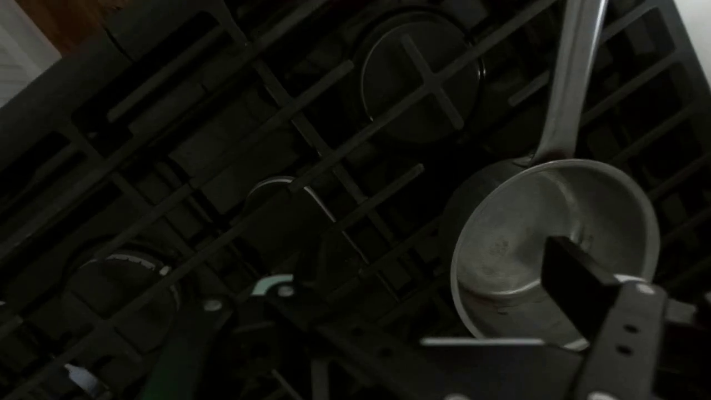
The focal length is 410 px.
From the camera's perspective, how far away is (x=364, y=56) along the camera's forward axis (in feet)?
1.152

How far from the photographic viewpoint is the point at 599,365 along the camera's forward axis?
78mm

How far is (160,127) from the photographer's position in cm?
31.8

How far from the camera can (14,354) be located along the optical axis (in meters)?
0.397

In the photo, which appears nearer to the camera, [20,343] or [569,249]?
[569,249]

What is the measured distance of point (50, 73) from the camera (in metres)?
0.307

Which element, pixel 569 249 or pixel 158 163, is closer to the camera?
pixel 569 249

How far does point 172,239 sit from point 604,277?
32.4 cm

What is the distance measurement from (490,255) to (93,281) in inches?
14.81

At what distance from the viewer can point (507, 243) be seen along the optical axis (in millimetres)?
364

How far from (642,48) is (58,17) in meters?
1.370

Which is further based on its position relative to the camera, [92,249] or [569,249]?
[92,249]

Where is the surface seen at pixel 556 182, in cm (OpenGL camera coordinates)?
(16.6, 1.6, -34.0)

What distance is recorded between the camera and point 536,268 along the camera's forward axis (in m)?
0.375

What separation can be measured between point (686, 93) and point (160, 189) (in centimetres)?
47.5

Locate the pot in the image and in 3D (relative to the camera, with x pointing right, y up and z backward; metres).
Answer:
[511, 244], at (0.138, -0.038, -0.365)

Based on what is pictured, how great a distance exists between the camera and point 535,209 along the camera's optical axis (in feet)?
1.158

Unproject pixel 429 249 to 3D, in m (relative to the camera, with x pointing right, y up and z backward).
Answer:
(0.069, -0.046, -0.395)
